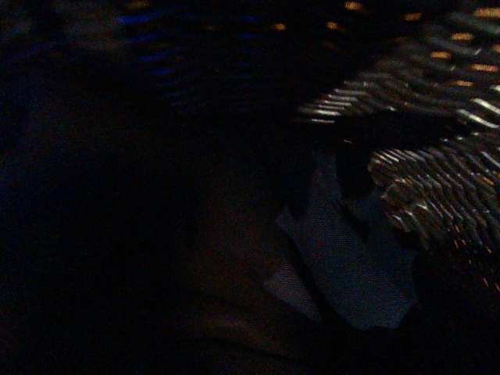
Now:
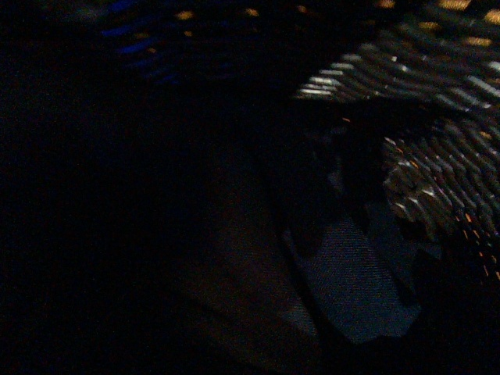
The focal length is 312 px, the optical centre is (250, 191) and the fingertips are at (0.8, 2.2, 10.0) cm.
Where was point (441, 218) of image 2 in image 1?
[433, 229]
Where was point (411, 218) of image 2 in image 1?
[406, 228]
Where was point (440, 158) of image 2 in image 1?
[430, 177]
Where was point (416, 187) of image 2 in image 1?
[411, 201]
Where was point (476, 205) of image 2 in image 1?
[463, 218]
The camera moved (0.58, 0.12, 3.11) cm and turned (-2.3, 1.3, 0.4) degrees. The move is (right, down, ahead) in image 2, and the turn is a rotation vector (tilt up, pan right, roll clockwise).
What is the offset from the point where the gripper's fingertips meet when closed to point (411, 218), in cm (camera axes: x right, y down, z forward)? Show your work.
Match in image 1: (406, 228)
Lens distortion: small
Corrected for the turn = (406, 228) rotated by (2.3, -1.3, -0.4) degrees = (397, 214)
Disparity in x = 397 − 411 = -14 px
Pixels from centre = 397 − 250 = 147 px
Depth = (focal length × move right − pixels from centre × move ahead) / disparity = (312 × 0.58 − 147 × 3.11) / (-14) = (180.96 − 457.17) / (-14) = -276.21 / (-14) = 19.7 cm
Right of the camera = (x − centre x) × depth / focal length = (411 − 250) × 19.7 / 312 = 10.2 cm
Down from the camera = (y − centre y) × depth / focal length = (218 − 191) × 19.7 / 312 = 1.7 cm
Offset = (right, down, depth) − fingertips = (10.2, 1.7, 19.7) − (0.8, 2.2, 10.0) = (9.4, -0.5, 9.7) cm
Between the fingers? no
